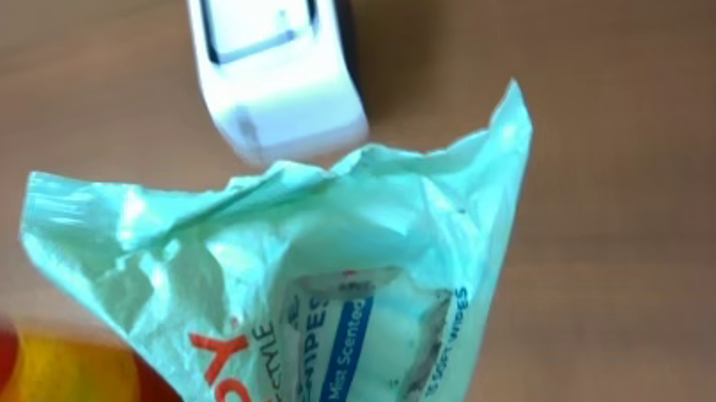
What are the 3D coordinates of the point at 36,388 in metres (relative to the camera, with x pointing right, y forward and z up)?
(-0.145, 0.238, -0.085)

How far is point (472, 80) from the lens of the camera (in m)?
0.353

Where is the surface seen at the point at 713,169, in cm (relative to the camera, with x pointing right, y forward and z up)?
(16.3, 28.9, 1.4)

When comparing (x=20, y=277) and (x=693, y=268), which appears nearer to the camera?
(x=693, y=268)

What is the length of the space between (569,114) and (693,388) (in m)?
0.146

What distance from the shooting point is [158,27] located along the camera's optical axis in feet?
1.571

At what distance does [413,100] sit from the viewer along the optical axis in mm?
362

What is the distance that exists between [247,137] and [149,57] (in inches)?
6.62

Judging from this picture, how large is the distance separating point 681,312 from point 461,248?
21.8 cm

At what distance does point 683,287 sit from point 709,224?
3.2 cm

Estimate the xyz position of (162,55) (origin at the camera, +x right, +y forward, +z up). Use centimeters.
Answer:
(-16.1, 46.3, 11.9)

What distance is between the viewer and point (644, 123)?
30.9cm

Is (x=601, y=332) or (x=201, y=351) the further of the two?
(x=601, y=332)

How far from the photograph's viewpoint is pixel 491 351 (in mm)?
287

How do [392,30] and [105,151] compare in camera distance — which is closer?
[392,30]

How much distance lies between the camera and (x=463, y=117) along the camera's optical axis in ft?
1.134

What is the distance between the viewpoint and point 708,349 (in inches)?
10.22

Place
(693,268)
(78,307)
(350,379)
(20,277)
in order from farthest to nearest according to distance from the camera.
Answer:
(20,277)
(78,307)
(693,268)
(350,379)

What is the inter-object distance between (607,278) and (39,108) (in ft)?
1.556

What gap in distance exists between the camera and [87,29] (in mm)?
514

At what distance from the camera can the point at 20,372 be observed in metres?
0.231

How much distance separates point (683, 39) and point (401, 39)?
0.153 m

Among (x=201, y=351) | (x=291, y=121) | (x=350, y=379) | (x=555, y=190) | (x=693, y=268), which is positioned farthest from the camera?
(x=291, y=121)
